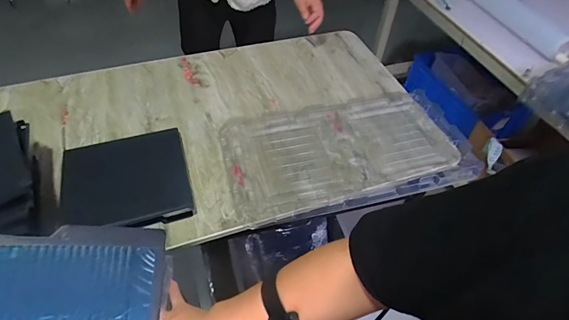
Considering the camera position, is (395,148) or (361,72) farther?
(361,72)

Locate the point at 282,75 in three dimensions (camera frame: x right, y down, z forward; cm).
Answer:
(-0.4, -23.0, 96.4)

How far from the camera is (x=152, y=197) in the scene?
0.710m

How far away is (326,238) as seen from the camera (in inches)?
50.57

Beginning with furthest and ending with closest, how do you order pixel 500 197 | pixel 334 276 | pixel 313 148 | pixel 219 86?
pixel 219 86 → pixel 313 148 → pixel 334 276 → pixel 500 197

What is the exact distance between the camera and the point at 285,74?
3.177ft

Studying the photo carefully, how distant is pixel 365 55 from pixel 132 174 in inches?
29.16

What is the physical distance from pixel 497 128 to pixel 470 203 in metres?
1.762

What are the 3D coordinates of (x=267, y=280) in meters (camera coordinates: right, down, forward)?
(-0.063, 0.437, 1.286)

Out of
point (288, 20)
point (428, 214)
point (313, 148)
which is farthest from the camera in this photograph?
point (288, 20)

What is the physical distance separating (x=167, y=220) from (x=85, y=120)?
342 mm

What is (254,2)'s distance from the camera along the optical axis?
1123 millimetres

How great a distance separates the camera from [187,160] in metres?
0.772

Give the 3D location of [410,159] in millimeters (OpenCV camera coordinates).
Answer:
(289, -1, 812)

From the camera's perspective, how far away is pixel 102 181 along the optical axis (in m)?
0.729

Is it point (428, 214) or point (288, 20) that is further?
point (288, 20)

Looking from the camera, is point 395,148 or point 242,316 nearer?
point 242,316

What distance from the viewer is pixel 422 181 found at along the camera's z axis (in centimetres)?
76.5

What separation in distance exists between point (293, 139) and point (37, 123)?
0.588 m

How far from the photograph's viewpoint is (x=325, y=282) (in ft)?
1.213

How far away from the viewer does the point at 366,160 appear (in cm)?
79.8

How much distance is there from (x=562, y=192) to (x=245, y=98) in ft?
2.431

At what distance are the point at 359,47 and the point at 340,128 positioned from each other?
0.371 metres
